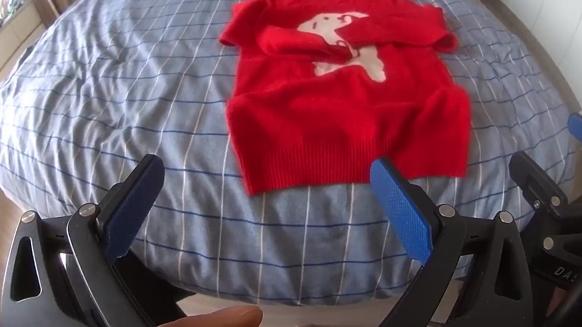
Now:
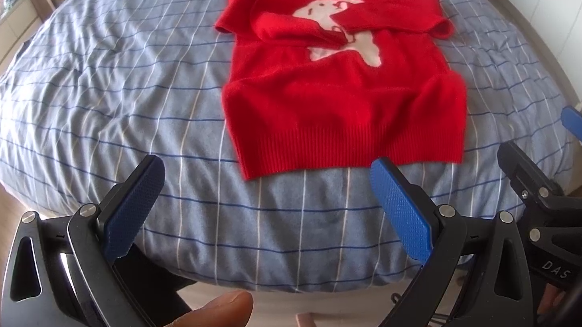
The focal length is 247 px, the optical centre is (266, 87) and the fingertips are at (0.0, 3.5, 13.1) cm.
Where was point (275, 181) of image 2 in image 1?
[279, 196]
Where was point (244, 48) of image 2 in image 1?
[249, 62]
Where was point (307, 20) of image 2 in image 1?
[312, 34]
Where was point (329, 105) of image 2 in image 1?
[334, 120]
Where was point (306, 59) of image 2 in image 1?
[311, 74]
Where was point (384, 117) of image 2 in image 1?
[389, 132]
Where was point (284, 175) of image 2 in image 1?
[288, 190]
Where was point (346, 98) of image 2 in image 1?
[351, 113]
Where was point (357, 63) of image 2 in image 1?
[362, 77]
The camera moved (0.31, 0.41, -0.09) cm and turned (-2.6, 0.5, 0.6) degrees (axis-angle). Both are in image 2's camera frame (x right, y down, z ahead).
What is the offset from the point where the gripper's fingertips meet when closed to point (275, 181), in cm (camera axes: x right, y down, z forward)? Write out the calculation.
Match in image 1: (279, 196)
Lens distortion: small
Corrected for the turn = (279, 196) rotated by (2.6, -0.5, -0.6) degrees = (278, 183)
Disparity in x = 278 - 275 = 3 px, too small to triangulate
Estimated depth ~ 24.6 cm
Right of the camera ~ 1.0 cm
Down from the camera ~ 9.9 cm
Offset = (right, down, depth) - fingertips = (1.0, 9.9, 24.6) - (0.0, 3.5, 13.1) = (1.0, 6.4, 11.5) cm
If I closed now, would that point be between the fingertips? no
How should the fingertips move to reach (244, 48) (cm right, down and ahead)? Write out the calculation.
Match in image 1: (249, 62)
Lens distortion: small
Corrected for the turn = (249, 62) rotated by (2.6, -0.5, -0.6) degrees = (246, 51)
Disparity in y = 51 - 48 = 3 px, too small to triangulate
Estimated depth ~ 35.8 cm
Right of the camera = (x - centre x) * depth / focal length = (244 - 266) * 35.8 / 247 = -3.2 cm
Down from the camera = (y - centre y) * depth / focal length = (48 - 87) * 35.8 / 247 = -5.7 cm
Offset = (right, down, depth) - fingertips = (-3.2, -5.7, 35.8) - (0.0, 3.5, 13.1) = (-3.2, -9.2, 22.7) cm
If I closed now, would that point be between the fingertips? no
